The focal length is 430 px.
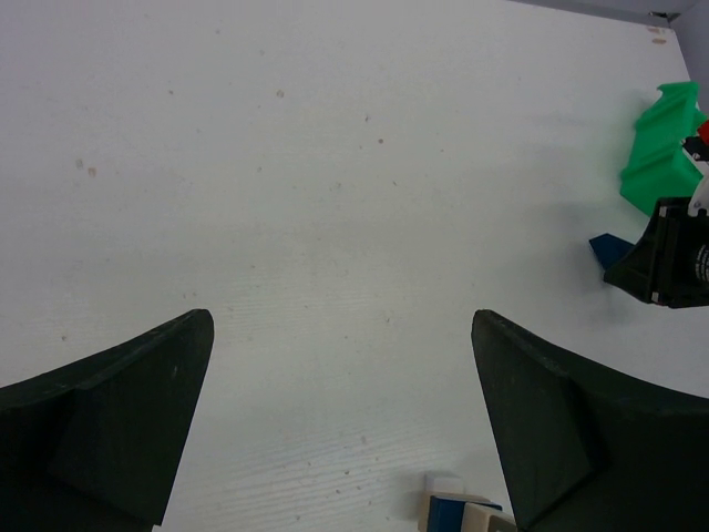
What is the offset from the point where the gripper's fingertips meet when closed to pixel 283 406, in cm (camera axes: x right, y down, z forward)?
(-5.6, 8.7, 20.5)

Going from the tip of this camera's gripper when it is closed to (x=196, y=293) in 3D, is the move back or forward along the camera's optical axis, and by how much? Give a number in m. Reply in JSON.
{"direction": "forward", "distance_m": 0.202}

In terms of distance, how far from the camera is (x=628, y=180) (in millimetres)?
540

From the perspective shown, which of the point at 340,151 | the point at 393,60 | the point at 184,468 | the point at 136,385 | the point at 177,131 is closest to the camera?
the point at 136,385

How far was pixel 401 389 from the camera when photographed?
394 millimetres

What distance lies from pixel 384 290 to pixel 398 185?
11.1 cm

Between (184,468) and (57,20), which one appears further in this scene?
(57,20)

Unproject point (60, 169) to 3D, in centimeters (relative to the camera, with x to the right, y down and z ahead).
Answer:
(-23.9, -8.0, 33.8)

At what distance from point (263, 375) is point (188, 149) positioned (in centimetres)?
20.6

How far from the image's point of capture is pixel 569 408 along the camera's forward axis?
0.262 feet

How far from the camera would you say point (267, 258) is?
376mm

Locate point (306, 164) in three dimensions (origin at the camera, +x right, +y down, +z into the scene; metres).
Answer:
(-0.053, -0.099, 0.410)

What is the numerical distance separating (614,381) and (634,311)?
51.2 cm

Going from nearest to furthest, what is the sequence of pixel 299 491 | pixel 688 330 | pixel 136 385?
pixel 136 385
pixel 299 491
pixel 688 330

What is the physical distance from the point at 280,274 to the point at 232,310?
0.170ft

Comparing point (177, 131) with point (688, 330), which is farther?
point (688, 330)

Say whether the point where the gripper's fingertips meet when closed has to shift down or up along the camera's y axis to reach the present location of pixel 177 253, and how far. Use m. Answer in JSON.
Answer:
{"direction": "up", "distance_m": 0.038}

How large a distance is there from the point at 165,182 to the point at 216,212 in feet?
0.16

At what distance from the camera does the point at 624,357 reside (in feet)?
1.62

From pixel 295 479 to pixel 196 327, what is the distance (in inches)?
9.98

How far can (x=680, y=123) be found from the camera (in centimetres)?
49.8

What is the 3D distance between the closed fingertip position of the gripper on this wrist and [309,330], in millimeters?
231

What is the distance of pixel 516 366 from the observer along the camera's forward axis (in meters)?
0.11

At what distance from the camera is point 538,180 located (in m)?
0.50

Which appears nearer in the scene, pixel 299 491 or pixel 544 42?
pixel 299 491

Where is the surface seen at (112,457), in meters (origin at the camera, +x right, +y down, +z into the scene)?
(-0.054, 0.040, 0.092)

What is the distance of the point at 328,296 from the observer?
38.7cm
